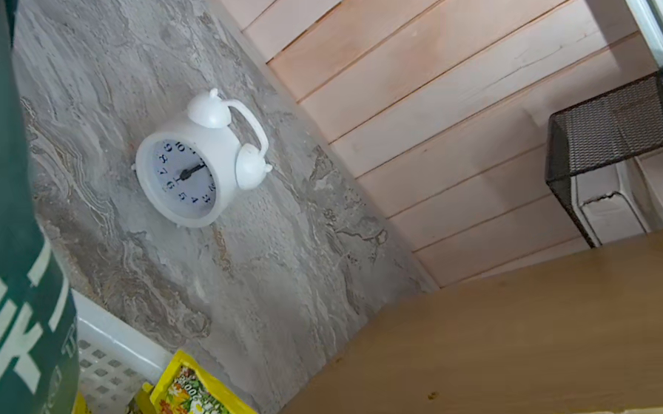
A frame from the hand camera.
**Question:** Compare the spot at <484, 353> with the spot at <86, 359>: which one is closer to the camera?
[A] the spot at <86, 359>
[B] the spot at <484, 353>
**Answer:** [A] the spot at <86, 359>

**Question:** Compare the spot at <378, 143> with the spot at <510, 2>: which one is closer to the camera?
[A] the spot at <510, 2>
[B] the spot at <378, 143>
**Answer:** [A] the spot at <510, 2>

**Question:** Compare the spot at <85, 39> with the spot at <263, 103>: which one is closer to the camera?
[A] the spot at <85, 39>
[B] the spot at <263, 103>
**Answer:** [A] the spot at <85, 39>

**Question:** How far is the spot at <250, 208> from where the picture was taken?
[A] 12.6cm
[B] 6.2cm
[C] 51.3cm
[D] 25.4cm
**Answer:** [C] 51.3cm

